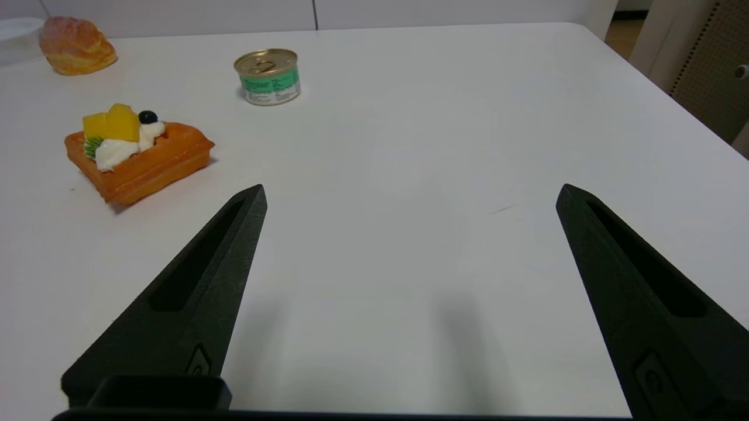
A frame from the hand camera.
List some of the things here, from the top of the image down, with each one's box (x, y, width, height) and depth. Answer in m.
- green tin can: [234, 49, 67, 57]; 0.380 m
- waffle with fruit: [65, 104, 149, 101]; 0.285 m

